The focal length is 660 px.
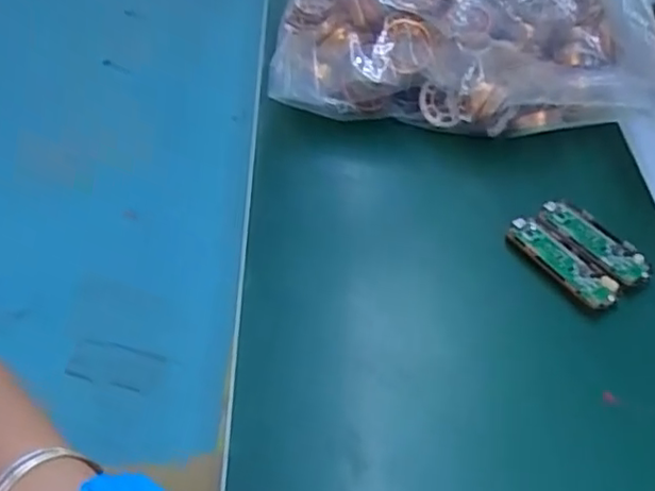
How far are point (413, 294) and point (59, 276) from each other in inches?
68.12

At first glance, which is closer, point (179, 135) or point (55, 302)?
point (179, 135)

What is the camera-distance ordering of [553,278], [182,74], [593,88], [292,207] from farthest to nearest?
[182,74] > [292,207] > [593,88] > [553,278]

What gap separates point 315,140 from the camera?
0.508 metres

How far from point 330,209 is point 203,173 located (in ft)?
4.344

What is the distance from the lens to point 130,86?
176.3 cm

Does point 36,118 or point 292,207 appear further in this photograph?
point 36,118

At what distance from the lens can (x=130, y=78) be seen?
175.2cm

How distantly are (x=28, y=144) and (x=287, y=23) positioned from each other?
1666 millimetres

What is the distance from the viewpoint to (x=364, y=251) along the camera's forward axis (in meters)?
0.536

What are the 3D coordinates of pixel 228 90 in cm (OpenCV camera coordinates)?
(-25.0, -39.1, 167.7)

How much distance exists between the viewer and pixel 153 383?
1197 mm

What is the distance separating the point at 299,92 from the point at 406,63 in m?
0.082

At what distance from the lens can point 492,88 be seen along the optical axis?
0.470 m

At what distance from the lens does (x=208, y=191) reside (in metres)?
1.807

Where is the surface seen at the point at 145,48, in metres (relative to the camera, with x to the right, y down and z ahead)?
(-0.471, -0.511, 1.734)

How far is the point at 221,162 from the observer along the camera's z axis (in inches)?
69.63

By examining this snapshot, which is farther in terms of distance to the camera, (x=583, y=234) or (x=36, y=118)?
(x=36, y=118)

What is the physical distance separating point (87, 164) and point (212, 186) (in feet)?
1.396

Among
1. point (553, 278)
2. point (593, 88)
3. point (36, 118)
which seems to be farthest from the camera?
point (36, 118)

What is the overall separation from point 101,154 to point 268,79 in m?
1.583

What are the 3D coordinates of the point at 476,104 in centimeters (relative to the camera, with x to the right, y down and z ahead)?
(11.0, -10.3, 47.6)

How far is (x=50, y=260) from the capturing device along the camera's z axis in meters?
2.033
